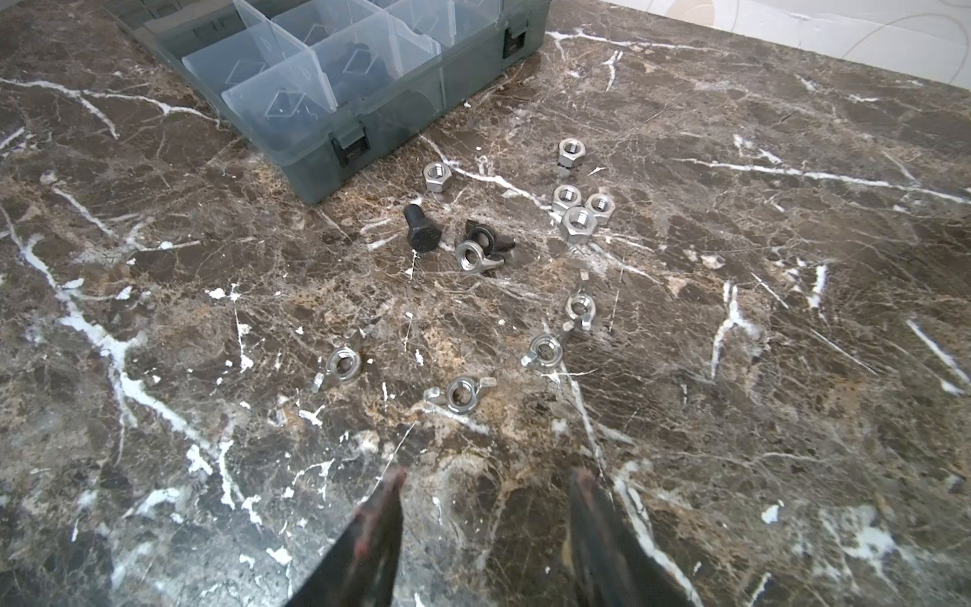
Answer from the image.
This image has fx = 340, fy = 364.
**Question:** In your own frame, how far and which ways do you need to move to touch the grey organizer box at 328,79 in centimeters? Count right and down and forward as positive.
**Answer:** -13, -11, 26

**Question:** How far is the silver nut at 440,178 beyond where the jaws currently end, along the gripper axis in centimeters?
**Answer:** 22

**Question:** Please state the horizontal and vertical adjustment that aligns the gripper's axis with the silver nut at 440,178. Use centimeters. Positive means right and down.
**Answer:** -4, -5

